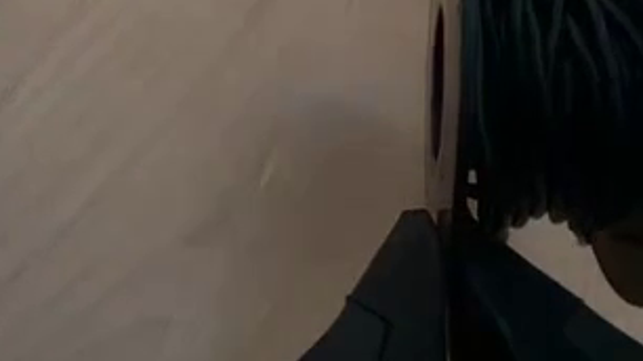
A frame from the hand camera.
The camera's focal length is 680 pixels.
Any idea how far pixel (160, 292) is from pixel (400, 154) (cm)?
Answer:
5.9 cm
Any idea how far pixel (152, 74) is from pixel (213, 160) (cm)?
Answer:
2.1 cm
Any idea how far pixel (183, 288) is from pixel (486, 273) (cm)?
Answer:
6.2 cm
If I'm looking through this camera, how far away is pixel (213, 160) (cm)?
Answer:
13.5 cm
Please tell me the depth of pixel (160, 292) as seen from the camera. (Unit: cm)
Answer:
12.3 cm
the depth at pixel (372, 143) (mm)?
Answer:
149 mm
